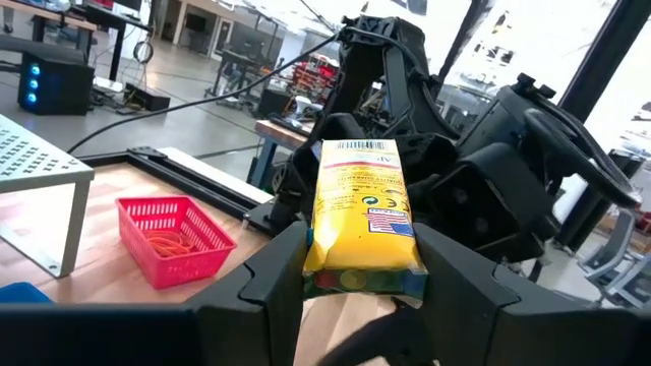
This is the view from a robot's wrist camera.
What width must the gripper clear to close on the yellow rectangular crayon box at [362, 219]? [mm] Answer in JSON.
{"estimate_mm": 31}

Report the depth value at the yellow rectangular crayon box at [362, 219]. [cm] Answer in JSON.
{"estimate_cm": 10.1}

